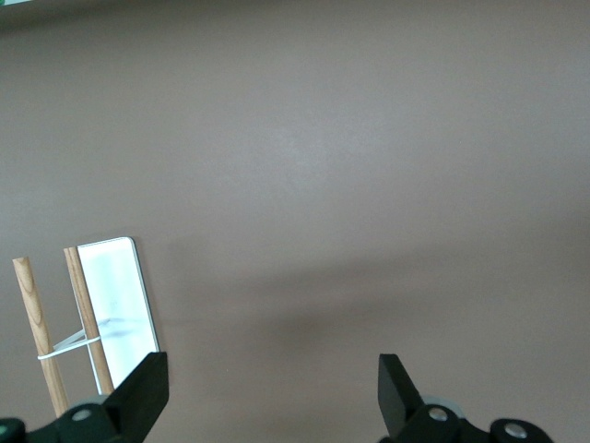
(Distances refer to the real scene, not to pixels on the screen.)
Going straight from the spot at (345, 209) to the spot at (64, 185) covers 16.6 inches.
The spot at (212, 64) appears at a camera distance of 19.8 inches.
From where the picture was taken, the spot at (230, 161) is about 20.3 inches away.
In this image, the depth of the spot at (4, 255) is roughly 21.5 inches.
The Euclidean distance from the spot at (230, 161) to the spot at (33, 269) measures 13.8 inches.
The spot at (64, 185) appears at a camera distance of 21.0 inches.
